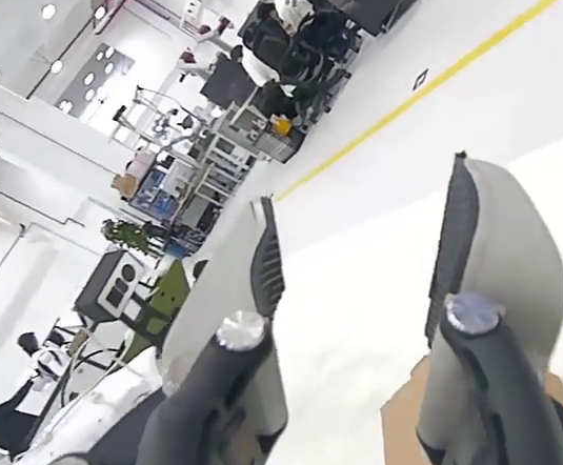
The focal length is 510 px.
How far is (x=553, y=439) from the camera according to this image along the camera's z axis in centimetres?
6.4

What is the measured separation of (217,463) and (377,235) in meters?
0.592

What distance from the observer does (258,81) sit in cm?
342.1

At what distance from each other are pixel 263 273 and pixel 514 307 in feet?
0.163

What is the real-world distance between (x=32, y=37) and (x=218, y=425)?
297.19 inches

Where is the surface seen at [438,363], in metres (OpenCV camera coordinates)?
(0.026, 0.022, 0.082)

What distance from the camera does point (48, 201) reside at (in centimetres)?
688.2

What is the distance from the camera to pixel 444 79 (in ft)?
6.983

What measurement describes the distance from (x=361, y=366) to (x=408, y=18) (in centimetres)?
288.6

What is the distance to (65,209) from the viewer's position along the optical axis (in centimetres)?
686.6

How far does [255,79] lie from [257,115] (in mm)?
279

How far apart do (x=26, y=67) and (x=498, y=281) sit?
298.40 inches

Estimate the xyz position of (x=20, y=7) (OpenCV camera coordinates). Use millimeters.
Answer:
(-3040, -2623, 6167)

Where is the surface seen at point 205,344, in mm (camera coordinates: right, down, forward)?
(-13, 19, 94)

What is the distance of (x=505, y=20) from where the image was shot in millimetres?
1865

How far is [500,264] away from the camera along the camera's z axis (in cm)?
8.7

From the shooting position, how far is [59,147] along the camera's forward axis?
5.595m

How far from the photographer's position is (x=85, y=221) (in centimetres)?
684.5
